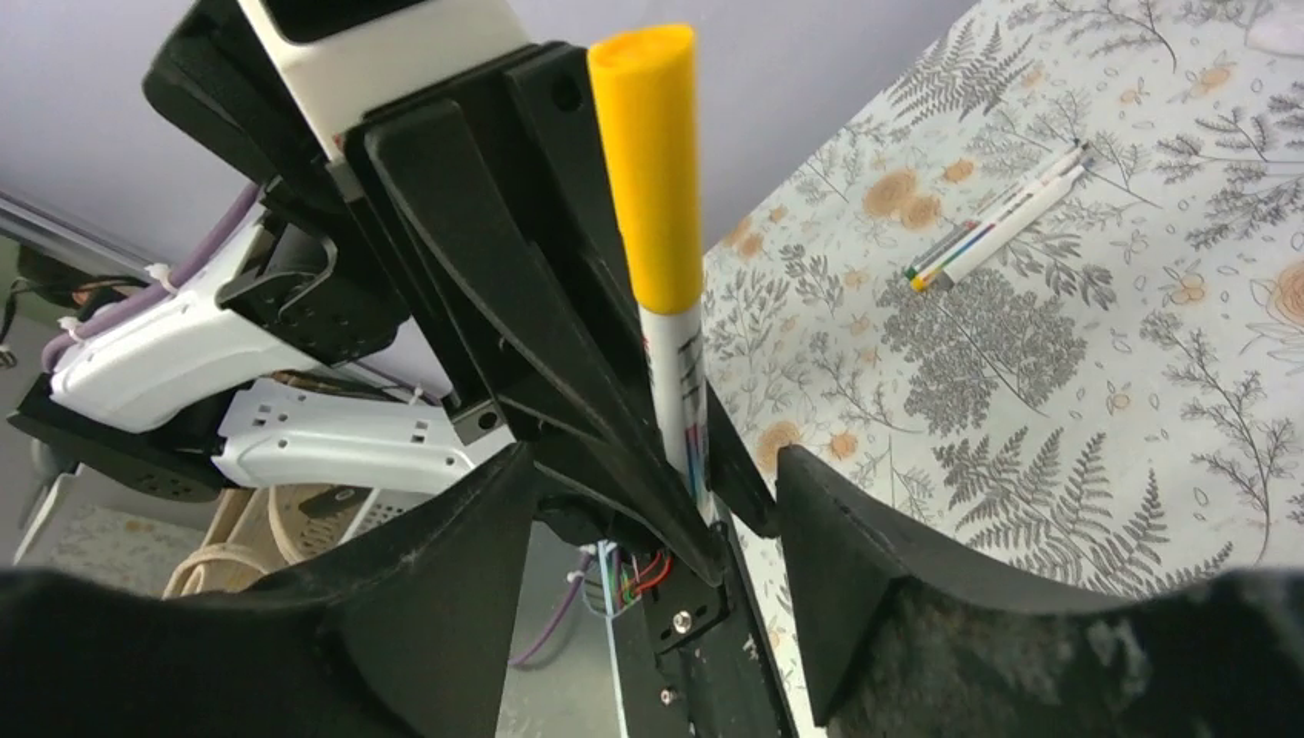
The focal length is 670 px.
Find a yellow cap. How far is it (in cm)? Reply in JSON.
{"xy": [640, 62], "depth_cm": 6.7}
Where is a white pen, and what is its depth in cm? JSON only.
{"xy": [966, 262], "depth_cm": 43.5}
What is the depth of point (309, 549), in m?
0.728
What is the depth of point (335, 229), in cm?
25.3
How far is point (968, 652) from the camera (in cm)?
5.7
